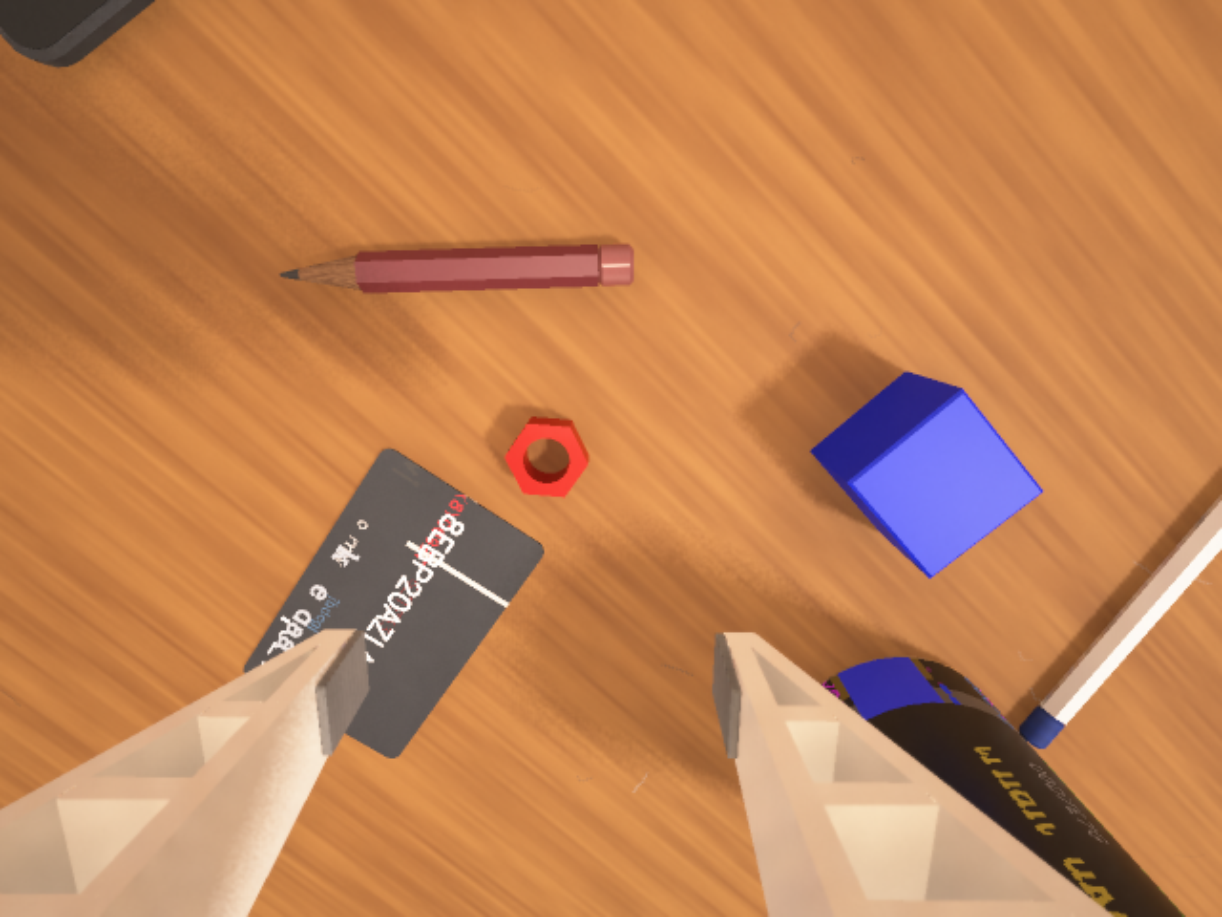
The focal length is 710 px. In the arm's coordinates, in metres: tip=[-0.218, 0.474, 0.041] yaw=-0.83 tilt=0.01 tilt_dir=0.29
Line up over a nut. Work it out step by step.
Nut: at (539, 478)
Going straight down, the gripper lands at: (572, 478)
Offset right in the image ~ -0.009 m
Offset up in the image ~ 0.002 m
Image right, in the arm's axes = (cos(yaw), sin(yaw)) = (cos(-0.83), sin(-0.83)) = (0.675, -0.738)
Image up, in the arm's axes = (-sin(yaw), cos(yaw)) = (0.738, 0.675)
Move = offset right * image right + offset up * image up = -0.009 * (0.675, -0.738) + 0.002 * (0.738, 0.675) = (-0.005, 0.008) m
Goal = tip + move = (-0.218, 0.474) + (-0.005, 0.008) = (-0.223, 0.482) m
Distance to move = sqrt((-0.005)**2 + 0.008**2) = 0.009 m
Lined up before moving (within 0.02 m)? 0.009 < 0.02, so yes
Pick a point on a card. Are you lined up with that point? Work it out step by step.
Card: at (405, 593)
Going straight down, the gripper lands at: (572, 478)
Offset right in the image ~ -0.049 m
Offset up in the image ~ -0.035 m
Image right, in the arm's axes = (cos(yaw), sin(yaw)) = (cos(-0.83), sin(-0.83)) = (0.675, -0.738)
Image up, in the arm's axes = (-sin(yaw), cos(yaw)) = (0.738, 0.675)
Move = offset right * image right + offset up * image up = -0.049 * (0.675, -0.738) + (-0.035) * (0.738, 0.675) = (-0.059, 0.013) m
Goal = tip + move = (-0.218, 0.474) + (-0.059, 0.013) = (-0.277, 0.487) m
Distance to move = sqrt((-0.059)**2 + 0.013**2) = 0.060 m
Lined up (within 0.02 m)? 0.060 >= 0.02, so no
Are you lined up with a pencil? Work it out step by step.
Pencil: at (476, 268)
Going straight down, the gripper lands at: (572, 478)
Offset right in the image ~ -0.024 m
Offset up in the image ~ 0.057 m
Image right, in the arm's axes = (cos(yaw), sin(yaw)) = (cos(-0.83), sin(-0.83)) = (0.675, -0.738)
Image up, in the arm's axes = (-sin(yaw), cos(yaw)) = (0.738, 0.675)
Move = offset right * image right + offset up * image up = -0.024 * (0.675, -0.738) + 0.057 * (0.738, 0.675) = (0.026, 0.056) m
Goal = tip + move = (-0.218, 0.474) + (0.026, 0.056) = (-0.192, 0.530) m
Distance to move = sqrt(0.026**2 + 0.056**2) = 0.062 m
Lined up (within 0.02 m)? 0.062 >= 0.02, so no
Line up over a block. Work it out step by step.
Block: at (927, 470)
Going straight down, the gripper lands at: (572, 478)
Offset right in the image ~ 0.084 m
Offset up in the image ~ 0.012 m
Image right, in the arm's axes = (cos(yaw), sin(yaw)) = (cos(-0.83), sin(-0.83)) = (0.675, -0.738)
Image up, in the arm's axes = (-sin(yaw), cos(yaw)) = (0.738, 0.675)
Move = offset right * image right + offset up * image up = 0.084 * (0.675, -0.738) + 0.012 * (0.738, 0.675) = (0.066, -0.054) m
Goal = tip + move = (-0.218, 0.474) + (0.066, -0.054) = (-0.152, 0.420) m
Distance to move = sqrt(0.066**2 + (-0.054)**2) = 0.085 m
Lined up before moving (within 0.02 m)? 0.085 >= 0.02, so no
